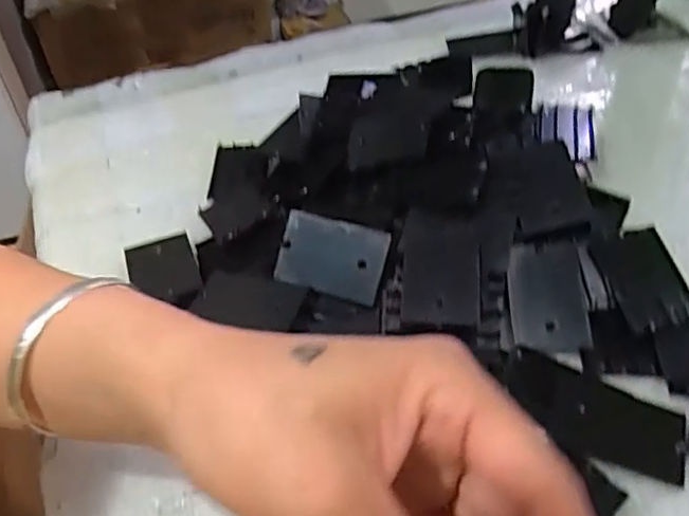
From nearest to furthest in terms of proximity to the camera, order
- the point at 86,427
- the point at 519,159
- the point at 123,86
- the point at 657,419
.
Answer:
1. the point at 86,427
2. the point at 657,419
3. the point at 519,159
4. the point at 123,86

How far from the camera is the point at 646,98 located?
0.457 m

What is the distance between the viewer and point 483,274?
32.8 cm

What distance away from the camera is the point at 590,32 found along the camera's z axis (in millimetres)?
529

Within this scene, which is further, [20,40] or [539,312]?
[20,40]

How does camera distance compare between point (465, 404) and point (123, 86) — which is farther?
point (123, 86)

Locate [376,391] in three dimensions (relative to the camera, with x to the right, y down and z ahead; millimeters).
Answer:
(8, 33, 166)

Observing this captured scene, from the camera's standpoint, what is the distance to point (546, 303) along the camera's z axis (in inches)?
12.79

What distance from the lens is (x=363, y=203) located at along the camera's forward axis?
36.5 centimetres

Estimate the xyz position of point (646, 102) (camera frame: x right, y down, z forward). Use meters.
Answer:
(0.204, -0.105, 0.454)

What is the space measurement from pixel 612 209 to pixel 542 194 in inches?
1.40

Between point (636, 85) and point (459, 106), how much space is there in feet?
0.540

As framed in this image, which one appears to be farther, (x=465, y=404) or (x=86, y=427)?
(x=86, y=427)

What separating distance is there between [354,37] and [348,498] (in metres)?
0.451

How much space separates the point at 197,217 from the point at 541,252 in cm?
20.0

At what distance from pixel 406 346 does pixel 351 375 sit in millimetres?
18

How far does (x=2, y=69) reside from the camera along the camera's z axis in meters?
1.312

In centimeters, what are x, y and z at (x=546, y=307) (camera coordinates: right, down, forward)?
(9.8, 2.4, 32.4)

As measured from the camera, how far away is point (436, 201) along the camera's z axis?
351 millimetres

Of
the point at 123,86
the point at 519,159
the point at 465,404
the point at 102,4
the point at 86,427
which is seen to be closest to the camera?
the point at 465,404

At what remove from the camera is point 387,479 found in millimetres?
167

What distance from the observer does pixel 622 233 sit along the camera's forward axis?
1.126ft
